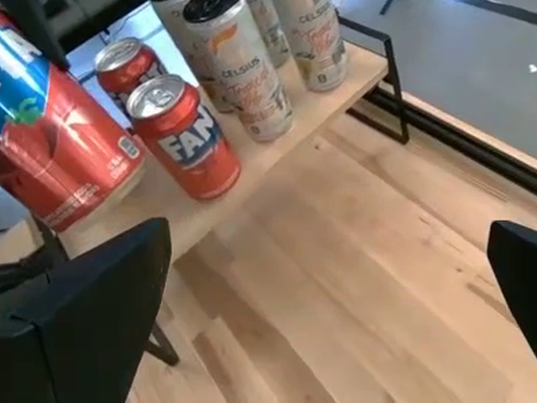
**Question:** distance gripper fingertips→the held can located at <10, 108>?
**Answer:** 182 mm

